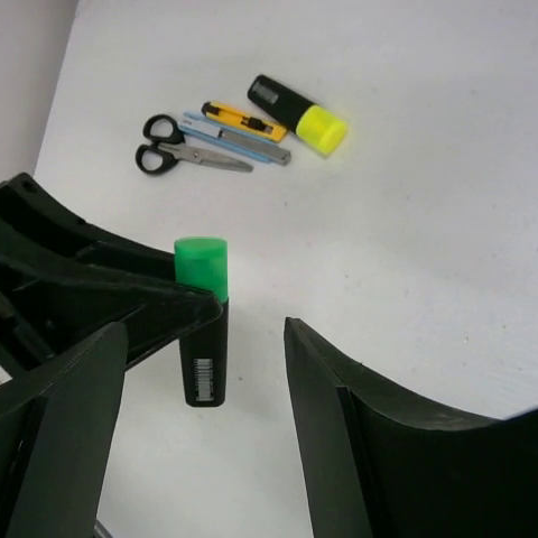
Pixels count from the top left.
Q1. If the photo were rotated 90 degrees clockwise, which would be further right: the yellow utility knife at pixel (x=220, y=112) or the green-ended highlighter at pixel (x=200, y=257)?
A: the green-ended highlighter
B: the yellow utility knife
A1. B: the yellow utility knife

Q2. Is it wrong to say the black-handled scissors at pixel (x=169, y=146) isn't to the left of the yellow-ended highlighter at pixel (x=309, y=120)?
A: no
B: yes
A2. B: yes

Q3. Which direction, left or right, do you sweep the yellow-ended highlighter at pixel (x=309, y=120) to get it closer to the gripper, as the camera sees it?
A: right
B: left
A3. B: left

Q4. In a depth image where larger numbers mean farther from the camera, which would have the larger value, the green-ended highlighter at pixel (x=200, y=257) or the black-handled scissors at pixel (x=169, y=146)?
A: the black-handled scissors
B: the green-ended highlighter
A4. A: the black-handled scissors

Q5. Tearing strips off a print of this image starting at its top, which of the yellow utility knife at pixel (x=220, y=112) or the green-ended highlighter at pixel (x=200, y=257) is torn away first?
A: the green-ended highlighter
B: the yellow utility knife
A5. B: the yellow utility knife

